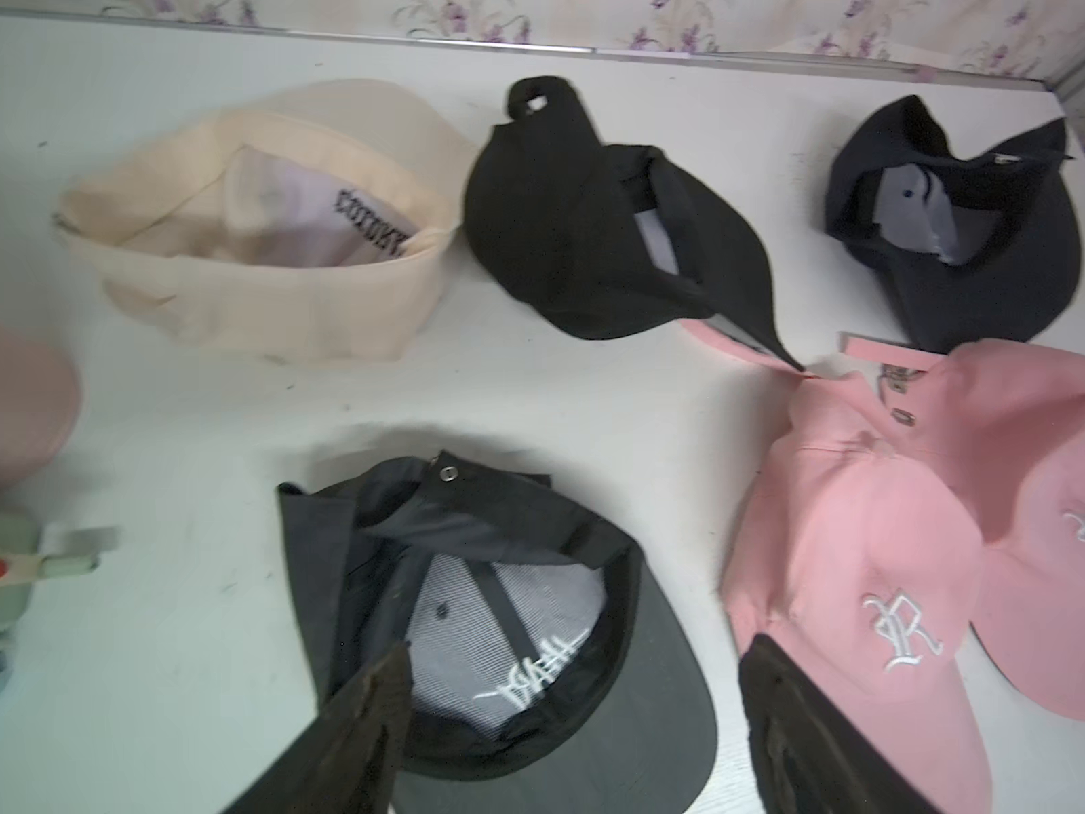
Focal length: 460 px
Hooking the beige cap seen at 203,227 and towing it rightward across the picture would take it which way, away from the centre or toward the centre? Answer in JSON.
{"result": "toward the centre"}
Scanning this photo from bottom to top, which do you reach first, the beige cap seen at 203,227 or the pink baseball cap seen at 854,569? Answer in JSON.
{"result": "the pink baseball cap"}
If x-coordinates increased from the right edge toward the left edge, would the pink baseball cap seen at 854,569 have a higher x-coordinate than the beige cap seen at 203,227? Answer in JSON.
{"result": "no"}
If you scatter-plot the objects' pixel coordinates on matplotlib's default y-up axes without inverting them, which of the pink baseball cap seen at 854,569 or the beige cap seen at 203,227 is plotted lower? Answer in JSON.
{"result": "the beige cap"}
